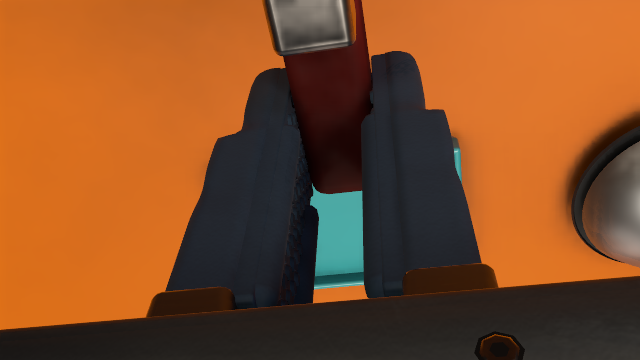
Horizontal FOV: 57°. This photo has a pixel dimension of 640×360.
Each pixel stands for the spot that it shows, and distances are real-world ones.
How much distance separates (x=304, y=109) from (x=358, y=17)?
0.078ft

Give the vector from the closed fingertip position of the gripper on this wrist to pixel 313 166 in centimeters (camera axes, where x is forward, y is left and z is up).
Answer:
(-1.0, 0.7, -1.5)

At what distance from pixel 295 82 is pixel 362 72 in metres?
0.015

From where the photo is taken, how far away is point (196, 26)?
0.268m

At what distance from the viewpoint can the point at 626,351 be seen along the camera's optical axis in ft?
0.188

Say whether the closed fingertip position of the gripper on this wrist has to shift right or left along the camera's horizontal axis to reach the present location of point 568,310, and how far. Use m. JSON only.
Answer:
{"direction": "right", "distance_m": 0.021}

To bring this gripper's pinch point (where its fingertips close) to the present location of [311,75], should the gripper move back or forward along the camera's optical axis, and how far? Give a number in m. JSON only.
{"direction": "back", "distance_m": 0.026}

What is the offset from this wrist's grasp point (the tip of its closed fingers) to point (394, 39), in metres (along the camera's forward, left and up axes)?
(0.115, -0.028, 0.045)

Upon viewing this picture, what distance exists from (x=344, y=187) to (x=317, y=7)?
51 millimetres

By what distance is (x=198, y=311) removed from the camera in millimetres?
83

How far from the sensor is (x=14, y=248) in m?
0.359

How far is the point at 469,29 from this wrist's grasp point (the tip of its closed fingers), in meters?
0.136

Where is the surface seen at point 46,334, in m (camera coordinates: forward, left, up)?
(0.073, 0.034, -0.019)

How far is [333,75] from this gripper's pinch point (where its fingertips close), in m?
0.026

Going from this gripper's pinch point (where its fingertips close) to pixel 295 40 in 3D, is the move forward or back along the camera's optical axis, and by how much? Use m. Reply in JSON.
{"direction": "back", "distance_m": 0.042}

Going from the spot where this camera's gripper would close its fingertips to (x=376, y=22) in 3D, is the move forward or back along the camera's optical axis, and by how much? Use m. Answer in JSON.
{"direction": "forward", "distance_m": 0.111}

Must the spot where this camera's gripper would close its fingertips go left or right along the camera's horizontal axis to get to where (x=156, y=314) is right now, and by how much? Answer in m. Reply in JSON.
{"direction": "left", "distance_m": 0.028}

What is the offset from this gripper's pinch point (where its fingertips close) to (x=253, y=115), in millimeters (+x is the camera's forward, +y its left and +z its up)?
(-24, 20, -4)

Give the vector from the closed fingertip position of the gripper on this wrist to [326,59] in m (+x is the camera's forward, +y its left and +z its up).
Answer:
(-0.028, 0.004, 0.007)

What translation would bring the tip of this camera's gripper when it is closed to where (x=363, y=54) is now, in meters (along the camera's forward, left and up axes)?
(-0.027, -0.004, 0.008)
